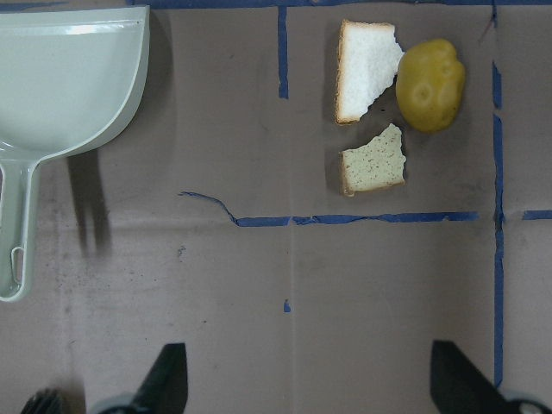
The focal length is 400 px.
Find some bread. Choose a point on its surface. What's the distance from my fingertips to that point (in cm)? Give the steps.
Where the fingertips would meet: pixel (307, 351), depth ≈ 16.0 cm
Bread: pixel (368, 52), depth ≈ 42.2 cm
Ahead = object depth - fingertip depth = 42.2 - 16.0 = 26.2 cm
Right of the fingertips ≈ 8.4 cm
Down from the fingertips ≈ -22.1 cm
Straight-line distance = √(ahead² + right² + down²) = √(26.2² + 8.4² + (-22.1)²) = 35.3 cm
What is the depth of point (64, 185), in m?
0.438
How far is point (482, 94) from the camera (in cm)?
44.4
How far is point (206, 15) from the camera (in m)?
0.435
